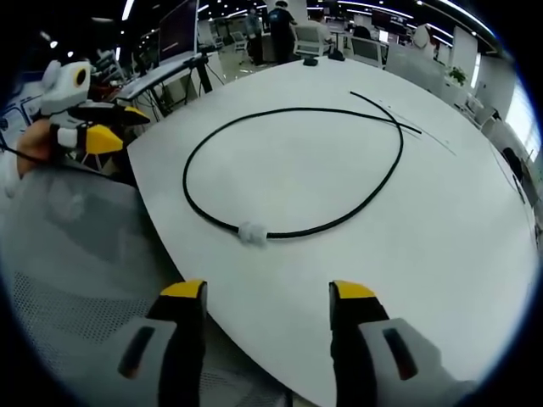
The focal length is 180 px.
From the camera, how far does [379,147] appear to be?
27.9cm

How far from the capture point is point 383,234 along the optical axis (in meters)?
0.193

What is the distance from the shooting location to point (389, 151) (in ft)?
0.891

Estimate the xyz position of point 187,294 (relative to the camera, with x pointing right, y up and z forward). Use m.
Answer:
(-0.047, -0.051, 0.083)

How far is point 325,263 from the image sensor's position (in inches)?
7.30

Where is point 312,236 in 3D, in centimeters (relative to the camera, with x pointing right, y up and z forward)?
(4.9, -3.8, 20.5)

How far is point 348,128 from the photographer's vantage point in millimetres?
314

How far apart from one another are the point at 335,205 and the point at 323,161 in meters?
0.083

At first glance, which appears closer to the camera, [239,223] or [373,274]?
[373,274]

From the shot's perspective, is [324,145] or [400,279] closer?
[400,279]

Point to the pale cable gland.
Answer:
[252, 234]

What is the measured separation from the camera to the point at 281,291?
174 millimetres

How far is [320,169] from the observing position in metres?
0.260

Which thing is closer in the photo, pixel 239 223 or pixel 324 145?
pixel 239 223

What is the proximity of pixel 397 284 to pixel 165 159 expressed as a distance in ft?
1.471

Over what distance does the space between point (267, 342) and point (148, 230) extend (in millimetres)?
246

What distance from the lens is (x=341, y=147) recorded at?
28.4 cm

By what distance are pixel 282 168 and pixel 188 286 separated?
0.709ft
